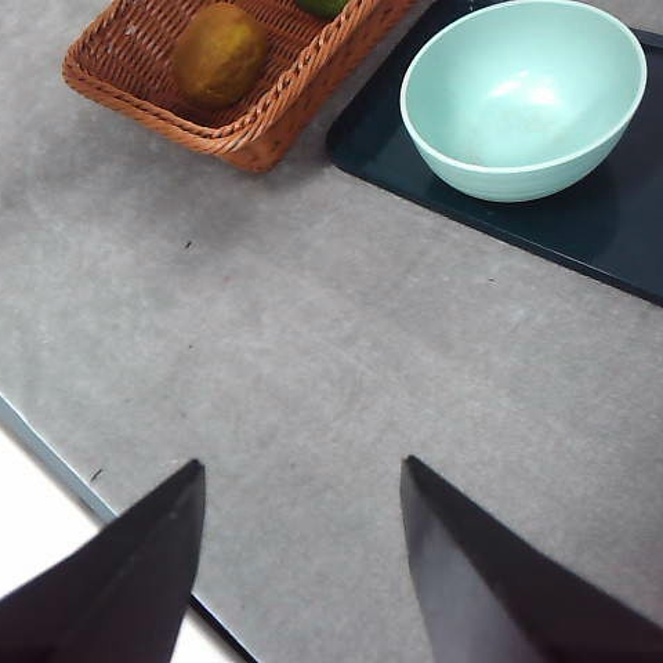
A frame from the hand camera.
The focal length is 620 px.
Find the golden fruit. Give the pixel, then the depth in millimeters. (221,53), 418mm
